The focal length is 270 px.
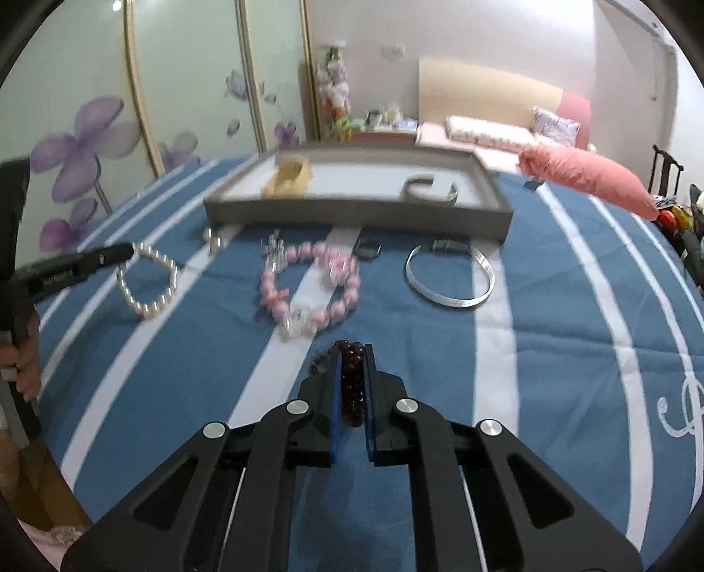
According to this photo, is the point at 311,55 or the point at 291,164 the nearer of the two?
the point at 291,164

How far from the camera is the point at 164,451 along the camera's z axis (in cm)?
10.9

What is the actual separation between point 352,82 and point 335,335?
2.289 m

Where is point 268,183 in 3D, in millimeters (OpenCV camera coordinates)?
(-98, -118, 289)

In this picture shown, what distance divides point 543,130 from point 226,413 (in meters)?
2.303

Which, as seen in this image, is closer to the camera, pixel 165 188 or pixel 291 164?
pixel 291 164

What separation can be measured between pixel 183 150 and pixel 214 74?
1.510 feet

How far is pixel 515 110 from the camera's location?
145.4 centimetres

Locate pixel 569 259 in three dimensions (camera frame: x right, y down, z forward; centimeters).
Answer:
(21.6, -2.6, 20.7)

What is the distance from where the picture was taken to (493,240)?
0.748ft

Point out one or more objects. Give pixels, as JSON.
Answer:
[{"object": "pink bead bracelet", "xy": [312, 291]}, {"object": "small dark ring", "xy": [367, 251]}, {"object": "dark red bead bracelet", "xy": [352, 383]}, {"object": "silver bangle", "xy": [448, 277]}]

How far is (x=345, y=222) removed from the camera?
252 millimetres

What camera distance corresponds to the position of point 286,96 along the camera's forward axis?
60.52 inches

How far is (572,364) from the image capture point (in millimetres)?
131

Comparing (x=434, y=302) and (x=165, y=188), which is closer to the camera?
(x=434, y=302)

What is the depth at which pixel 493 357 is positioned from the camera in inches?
5.76

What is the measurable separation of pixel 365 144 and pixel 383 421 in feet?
1.320

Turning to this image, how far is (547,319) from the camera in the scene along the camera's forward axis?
0.161 m
